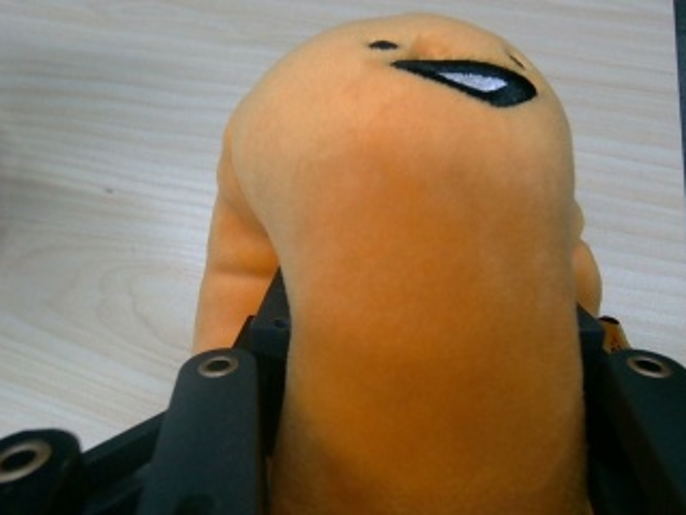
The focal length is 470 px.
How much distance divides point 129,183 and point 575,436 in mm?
216

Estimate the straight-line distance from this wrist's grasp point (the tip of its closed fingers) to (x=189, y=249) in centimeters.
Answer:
12.0

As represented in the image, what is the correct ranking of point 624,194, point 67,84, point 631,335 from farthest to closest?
point 67,84 → point 624,194 → point 631,335

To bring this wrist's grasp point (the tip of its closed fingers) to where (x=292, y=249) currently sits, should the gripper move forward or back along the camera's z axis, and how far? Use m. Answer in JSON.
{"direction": "back", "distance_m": 0.040}

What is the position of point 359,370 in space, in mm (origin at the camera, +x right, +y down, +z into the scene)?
(2, 16, 65)

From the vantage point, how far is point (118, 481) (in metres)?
0.066

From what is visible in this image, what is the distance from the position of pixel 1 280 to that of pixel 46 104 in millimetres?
110

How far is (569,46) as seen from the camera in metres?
0.242

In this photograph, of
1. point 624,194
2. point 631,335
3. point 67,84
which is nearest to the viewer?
point 631,335

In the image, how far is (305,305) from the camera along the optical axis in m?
0.070

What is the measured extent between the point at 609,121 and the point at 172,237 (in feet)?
0.681

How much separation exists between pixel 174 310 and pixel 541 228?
0.516 feet

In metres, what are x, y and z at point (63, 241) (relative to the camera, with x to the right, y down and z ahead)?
(-0.124, -0.007, 0.211)

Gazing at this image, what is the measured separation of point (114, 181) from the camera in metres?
0.226

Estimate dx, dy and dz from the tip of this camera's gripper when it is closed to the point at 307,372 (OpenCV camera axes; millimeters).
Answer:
(-19, 11, -42)

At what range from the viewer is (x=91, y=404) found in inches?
6.80

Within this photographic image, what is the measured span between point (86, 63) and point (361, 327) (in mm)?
286

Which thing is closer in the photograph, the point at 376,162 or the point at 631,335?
the point at 376,162

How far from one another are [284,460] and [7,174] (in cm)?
23.7

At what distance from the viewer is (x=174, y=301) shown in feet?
0.624

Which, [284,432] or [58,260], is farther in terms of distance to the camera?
[58,260]

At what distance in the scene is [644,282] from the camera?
17.3 centimetres

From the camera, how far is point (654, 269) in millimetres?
175

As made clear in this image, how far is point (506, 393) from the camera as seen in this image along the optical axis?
6.5 centimetres

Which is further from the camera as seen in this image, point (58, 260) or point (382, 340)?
point (58, 260)

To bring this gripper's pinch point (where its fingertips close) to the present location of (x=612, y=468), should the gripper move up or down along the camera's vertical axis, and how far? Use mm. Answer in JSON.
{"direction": "down", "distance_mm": 25}

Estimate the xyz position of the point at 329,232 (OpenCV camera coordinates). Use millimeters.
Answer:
(-2, -4, 67)
